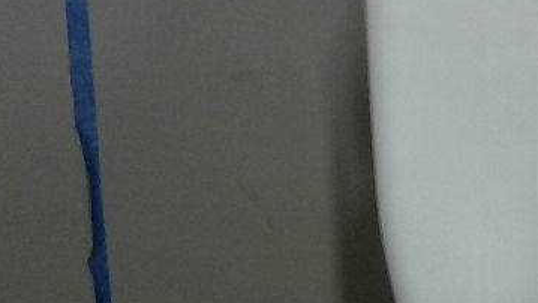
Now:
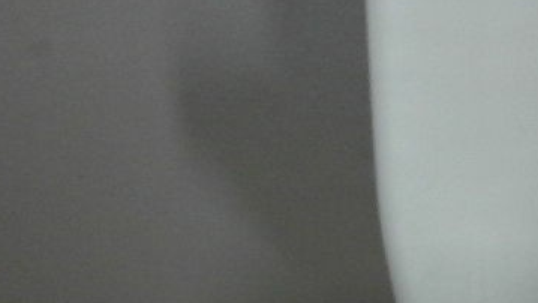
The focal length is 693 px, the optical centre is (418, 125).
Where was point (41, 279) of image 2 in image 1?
[322, 187]
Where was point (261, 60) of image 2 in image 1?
hidden
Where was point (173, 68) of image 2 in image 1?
hidden
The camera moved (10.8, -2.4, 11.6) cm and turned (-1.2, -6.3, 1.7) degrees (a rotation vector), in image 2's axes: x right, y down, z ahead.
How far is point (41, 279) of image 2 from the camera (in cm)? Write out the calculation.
In image 1: (322, 187)
Lens distortion: small
Without the rotation = (322, 187) rotated by (1.2, 6.3, -1.7) degrees = (401, 174)
Shift in x = 401 - 41 = 360 px
Pixels from centre = 401 - 418 = -17 px
Depth = (focal length * move right - pixels from centre * move ahead) / shift = (693 * 10.8 - (-17) * 11.6) / 360 = (7484.4 - (-197.2)) / 360 = 7681.6 / 360 = 21.3 cm
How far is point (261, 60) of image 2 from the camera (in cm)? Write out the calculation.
In image 1: hidden, so can't triangulate
Estimated depth ~ 19.4 cm
